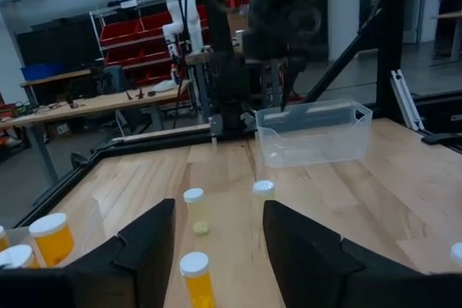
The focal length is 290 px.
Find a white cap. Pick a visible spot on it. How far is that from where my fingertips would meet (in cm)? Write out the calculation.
Where the fingertips would meet: pixel (225, 216), depth ~ 11.0 cm
White cap: pixel (194, 260), depth ~ 26.8 cm
Forward = object depth - fingertip depth = 26.8 - 11.0 = 15.8 cm
Right of the fingertips ~ -1.3 cm
Down from the fingertips ~ 6.8 cm
Distance = sqrt(forward**2 + right**2 + down**2) = sqrt(15.8**2 + (-1.3)**2 + 6.8**2) = 17.3 cm
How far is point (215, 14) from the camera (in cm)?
64.4
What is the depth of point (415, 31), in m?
4.870
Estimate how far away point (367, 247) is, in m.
0.328
